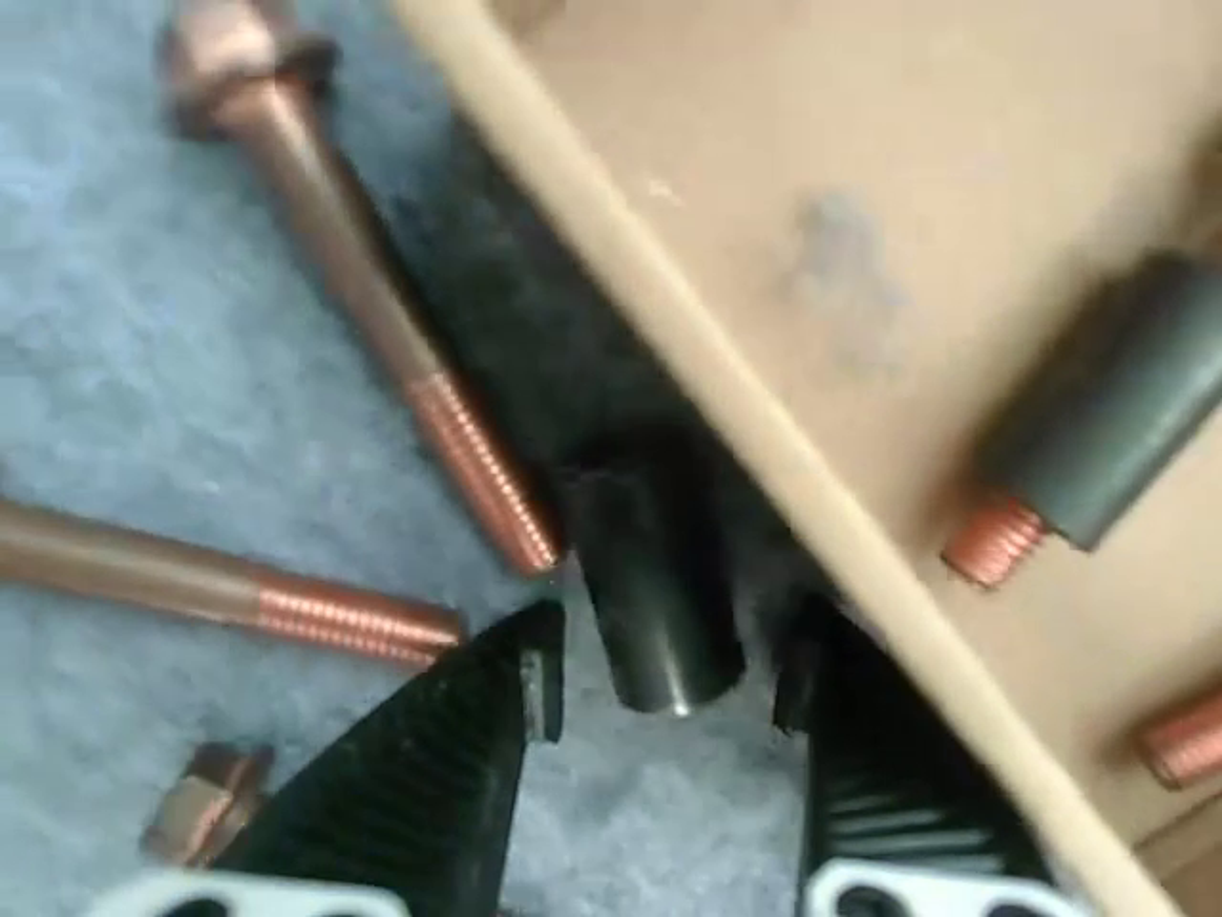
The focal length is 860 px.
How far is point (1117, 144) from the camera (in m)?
0.103
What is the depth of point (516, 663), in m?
0.107
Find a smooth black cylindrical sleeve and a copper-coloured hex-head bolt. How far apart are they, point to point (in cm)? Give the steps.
Smooth black cylindrical sleeve: at (659, 583), depth: about 10.4 cm
Copper-coloured hex-head bolt: at (365, 316), depth: about 10.1 cm
Gap across the image: about 4.7 cm
Depth gap = 10.4 - 10.1 = 0.3 cm
Straight-line distance = sqrt(gap across the image^2 + depth gap^2) = sqrt(4.7^2 + 0.3^2) = 4.7 cm
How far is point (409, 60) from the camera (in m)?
0.099
